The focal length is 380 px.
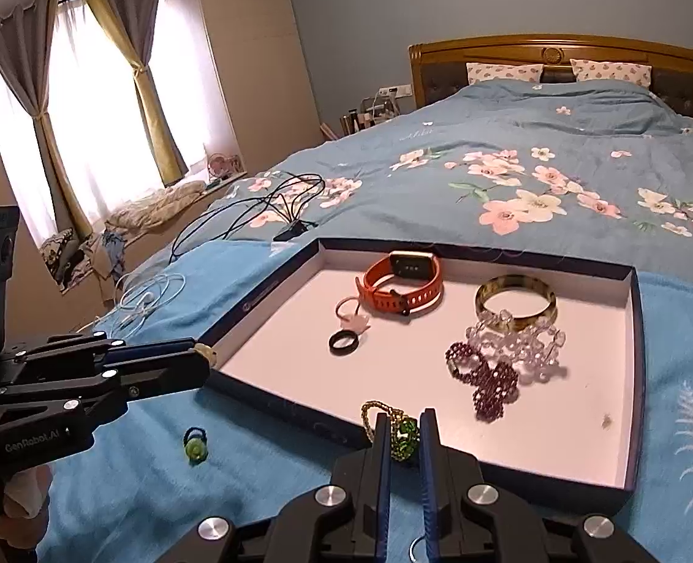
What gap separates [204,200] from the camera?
228.7 cm

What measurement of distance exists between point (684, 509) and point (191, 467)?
0.949 feet

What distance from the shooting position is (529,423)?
0.177m

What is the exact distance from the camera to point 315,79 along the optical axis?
2.733 metres

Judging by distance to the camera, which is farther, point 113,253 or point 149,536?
point 113,253

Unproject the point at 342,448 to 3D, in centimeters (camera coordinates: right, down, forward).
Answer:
(-0.4, 9.4, 20.0)

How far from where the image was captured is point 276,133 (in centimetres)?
262.6

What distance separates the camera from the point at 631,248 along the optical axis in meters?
0.396

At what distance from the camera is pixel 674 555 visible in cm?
8.2

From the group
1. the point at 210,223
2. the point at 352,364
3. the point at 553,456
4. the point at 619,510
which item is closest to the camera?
the point at 619,510

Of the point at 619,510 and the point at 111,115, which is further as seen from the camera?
the point at 111,115

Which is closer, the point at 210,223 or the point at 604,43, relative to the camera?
the point at 210,223

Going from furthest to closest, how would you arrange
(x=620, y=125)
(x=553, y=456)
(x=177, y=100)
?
(x=177, y=100), (x=620, y=125), (x=553, y=456)

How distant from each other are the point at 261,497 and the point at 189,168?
2779 millimetres

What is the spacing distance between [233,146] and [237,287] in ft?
7.759

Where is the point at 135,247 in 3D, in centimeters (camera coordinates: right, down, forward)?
(-124.6, -23.2, 196.1)

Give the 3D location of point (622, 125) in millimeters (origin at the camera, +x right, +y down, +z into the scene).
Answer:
(1056, -680, 1113)

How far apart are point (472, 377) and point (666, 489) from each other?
13.5 cm

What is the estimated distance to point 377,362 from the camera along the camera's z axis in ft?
0.828

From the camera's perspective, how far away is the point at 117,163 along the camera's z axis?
2108mm

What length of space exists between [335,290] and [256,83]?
258.4 cm

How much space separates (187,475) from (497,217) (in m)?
0.496

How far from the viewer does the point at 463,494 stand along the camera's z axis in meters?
0.072
